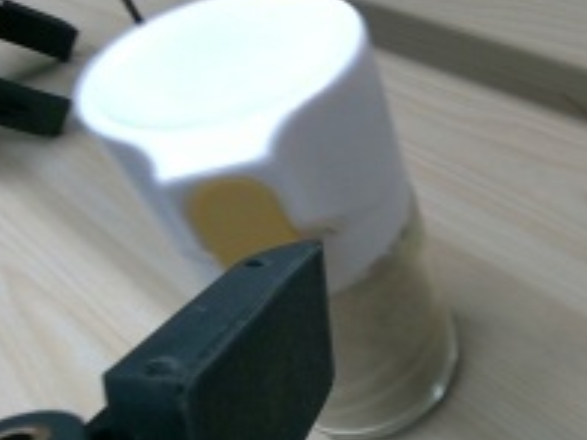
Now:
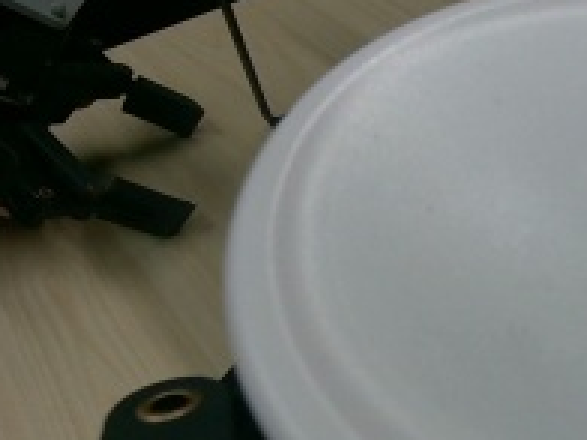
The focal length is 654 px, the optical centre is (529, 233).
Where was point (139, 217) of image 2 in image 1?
[14, 112]
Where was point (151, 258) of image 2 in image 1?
[34, 156]
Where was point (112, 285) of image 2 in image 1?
out of view
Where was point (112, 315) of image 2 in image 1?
out of view
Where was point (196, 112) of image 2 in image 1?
[70, 33]
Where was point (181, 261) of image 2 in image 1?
[65, 154]
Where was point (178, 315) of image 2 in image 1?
[64, 194]
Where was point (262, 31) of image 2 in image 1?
out of view
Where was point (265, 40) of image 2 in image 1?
out of view
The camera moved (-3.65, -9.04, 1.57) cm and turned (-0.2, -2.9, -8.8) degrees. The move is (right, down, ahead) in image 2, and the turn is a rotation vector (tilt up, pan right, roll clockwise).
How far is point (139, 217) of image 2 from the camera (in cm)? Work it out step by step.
In image 1: (14, 112)
Lens distortion: too large to triangulate
Depth by eye ≈ 31.7 cm
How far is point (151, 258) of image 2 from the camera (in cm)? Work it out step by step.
In image 1: (34, 156)
Lens distortion: too large to triangulate
Depth by eye ≈ 32.6 cm
